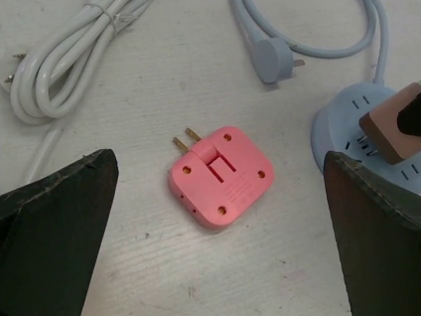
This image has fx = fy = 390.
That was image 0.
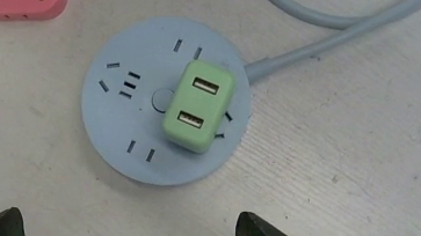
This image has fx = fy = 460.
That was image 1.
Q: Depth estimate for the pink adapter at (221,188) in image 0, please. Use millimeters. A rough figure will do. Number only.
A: 264
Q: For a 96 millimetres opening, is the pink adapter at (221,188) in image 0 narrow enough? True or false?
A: true
